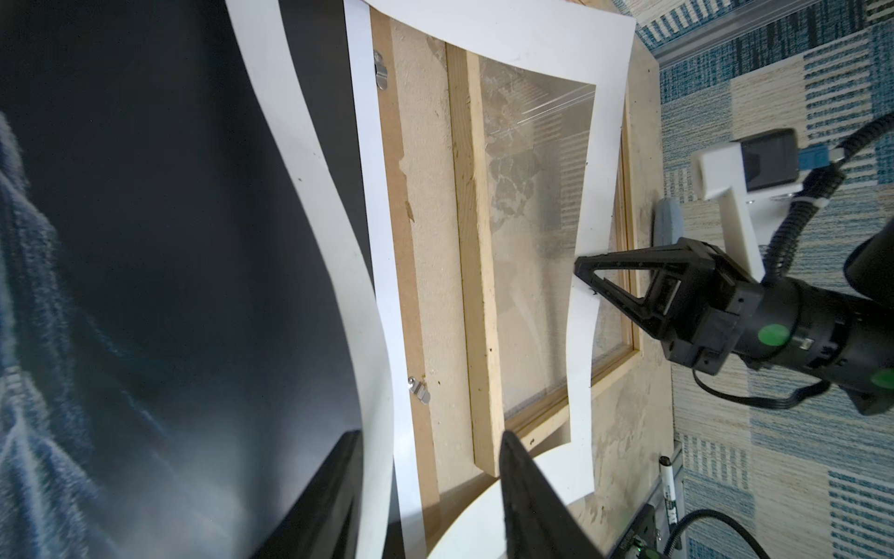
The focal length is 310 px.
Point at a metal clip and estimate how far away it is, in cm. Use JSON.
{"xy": [377, 55], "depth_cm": 19.8}
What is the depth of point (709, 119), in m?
0.587
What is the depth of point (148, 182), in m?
0.127
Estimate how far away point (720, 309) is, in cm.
20.3
